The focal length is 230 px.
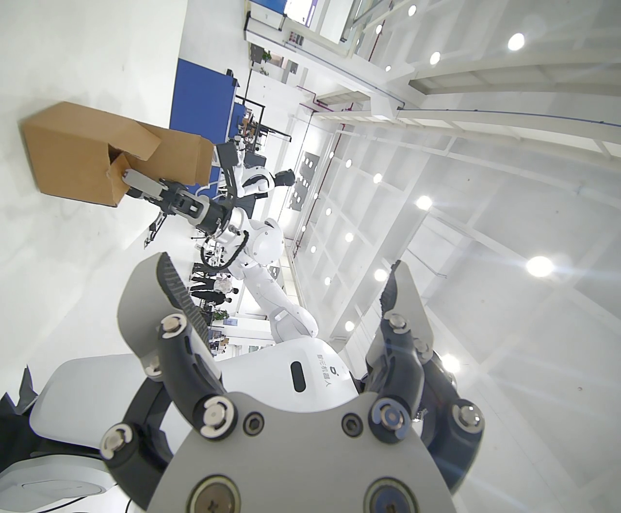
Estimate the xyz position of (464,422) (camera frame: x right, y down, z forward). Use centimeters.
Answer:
(4.9, 4.8, 6.7)

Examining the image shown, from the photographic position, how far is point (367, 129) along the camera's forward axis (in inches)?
284.80

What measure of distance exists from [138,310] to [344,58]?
24.304 ft

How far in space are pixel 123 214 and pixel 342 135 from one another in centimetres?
942.8

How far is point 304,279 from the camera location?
8.864 m

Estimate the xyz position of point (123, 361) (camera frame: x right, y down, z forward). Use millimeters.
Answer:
(-361, 198, 450)

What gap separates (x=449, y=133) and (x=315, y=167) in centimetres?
485.0

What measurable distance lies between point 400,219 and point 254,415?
5.682 meters

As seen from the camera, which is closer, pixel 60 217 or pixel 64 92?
pixel 64 92

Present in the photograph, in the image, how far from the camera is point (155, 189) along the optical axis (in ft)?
1.069

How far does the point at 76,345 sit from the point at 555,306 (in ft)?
17.737

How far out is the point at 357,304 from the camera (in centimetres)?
625.9

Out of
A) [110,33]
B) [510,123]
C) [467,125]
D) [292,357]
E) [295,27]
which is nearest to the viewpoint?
[110,33]

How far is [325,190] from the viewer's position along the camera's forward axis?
8832 mm

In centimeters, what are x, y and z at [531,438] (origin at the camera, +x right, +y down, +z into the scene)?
(304.4, 233.9, 272.4)

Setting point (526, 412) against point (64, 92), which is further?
point (526, 412)

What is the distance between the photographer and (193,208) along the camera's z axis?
0.365 metres

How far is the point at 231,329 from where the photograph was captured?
710.4 centimetres

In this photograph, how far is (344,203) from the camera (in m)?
7.702

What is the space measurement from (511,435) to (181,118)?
4.992m

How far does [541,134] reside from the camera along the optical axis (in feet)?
9.511

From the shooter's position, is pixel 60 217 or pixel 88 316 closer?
pixel 60 217

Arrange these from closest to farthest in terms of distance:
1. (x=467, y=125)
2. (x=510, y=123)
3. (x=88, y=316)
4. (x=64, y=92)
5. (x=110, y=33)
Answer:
(x=64, y=92) → (x=110, y=33) → (x=88, y=316) → (x=510, y=123) → (x=467, y=125)
